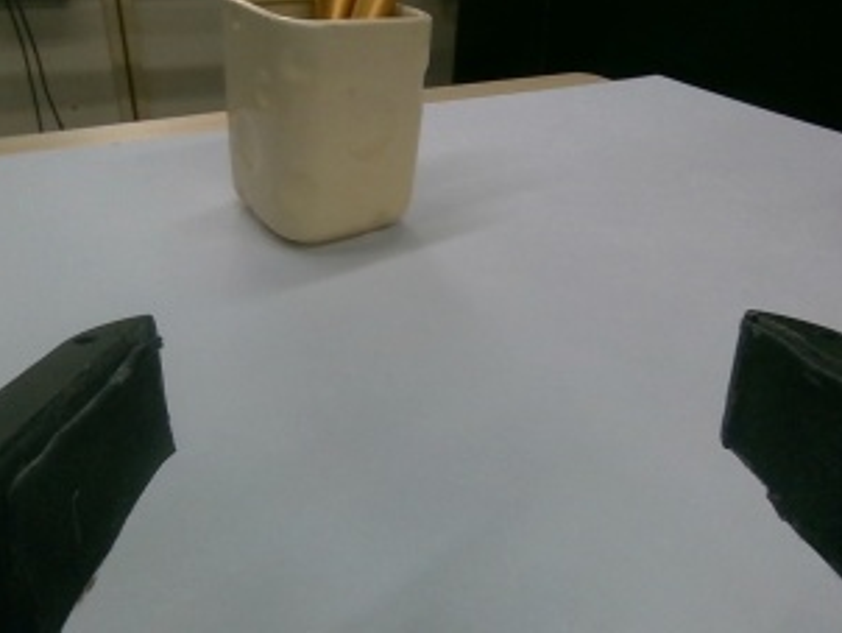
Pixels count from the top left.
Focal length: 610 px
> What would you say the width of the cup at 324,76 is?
It measures about 9.5 centimetres.
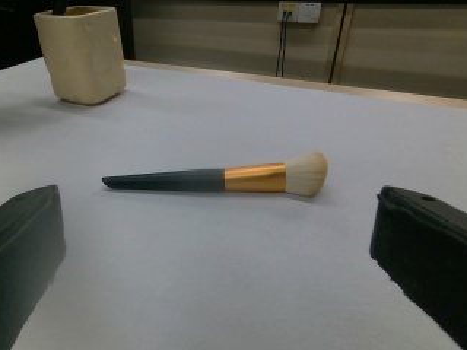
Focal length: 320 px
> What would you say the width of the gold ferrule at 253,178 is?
It measures about 1.9 centimetres.
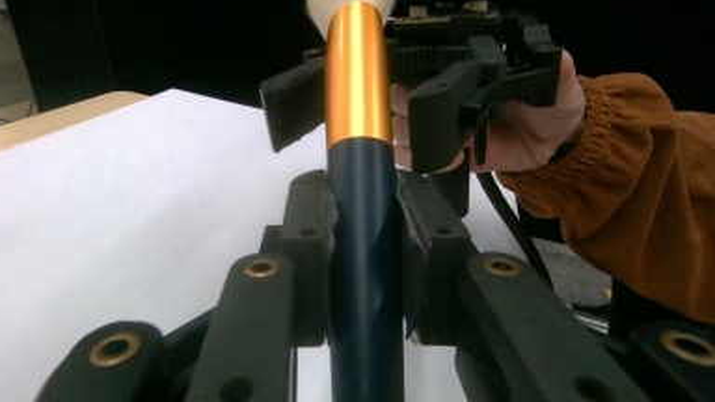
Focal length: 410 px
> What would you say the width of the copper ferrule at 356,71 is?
It measures about 1.4 centimetres.
